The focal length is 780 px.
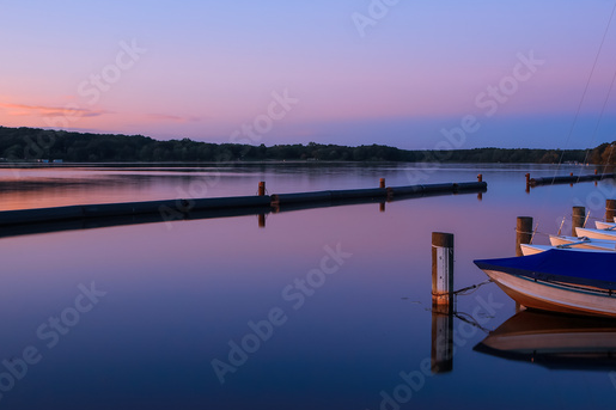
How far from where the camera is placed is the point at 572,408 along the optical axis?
1025 cm

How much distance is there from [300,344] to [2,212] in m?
21.8

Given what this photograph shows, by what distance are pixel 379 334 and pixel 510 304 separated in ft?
12.6

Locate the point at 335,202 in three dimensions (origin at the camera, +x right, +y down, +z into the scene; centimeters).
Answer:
(172, -17, 4806)

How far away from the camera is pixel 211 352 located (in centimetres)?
1326

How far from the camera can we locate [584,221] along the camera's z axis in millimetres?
24922

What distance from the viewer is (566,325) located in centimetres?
1461

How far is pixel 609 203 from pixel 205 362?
80.5 feet

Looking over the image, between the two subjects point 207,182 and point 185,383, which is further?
point 207,182

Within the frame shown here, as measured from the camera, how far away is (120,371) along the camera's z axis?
12037 mm

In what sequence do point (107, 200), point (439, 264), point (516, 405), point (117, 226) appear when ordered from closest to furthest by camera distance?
point (516, 405)
point (439, 264)
point (117, 226)
point (107, 200)

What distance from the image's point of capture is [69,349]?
1338 centimetres

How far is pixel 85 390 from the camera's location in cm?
1105

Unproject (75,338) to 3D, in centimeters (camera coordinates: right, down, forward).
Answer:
(-410, 236, 1417)

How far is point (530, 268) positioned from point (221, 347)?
5.84m

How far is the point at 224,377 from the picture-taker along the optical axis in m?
11.7

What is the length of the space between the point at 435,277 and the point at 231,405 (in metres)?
6.68

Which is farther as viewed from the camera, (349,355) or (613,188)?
(613,188)

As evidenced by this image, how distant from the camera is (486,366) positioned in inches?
480

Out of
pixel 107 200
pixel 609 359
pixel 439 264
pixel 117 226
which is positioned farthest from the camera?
pixel 107 200

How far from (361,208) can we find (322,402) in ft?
114

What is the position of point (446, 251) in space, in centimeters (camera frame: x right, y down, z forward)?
(282, 94, 1580)
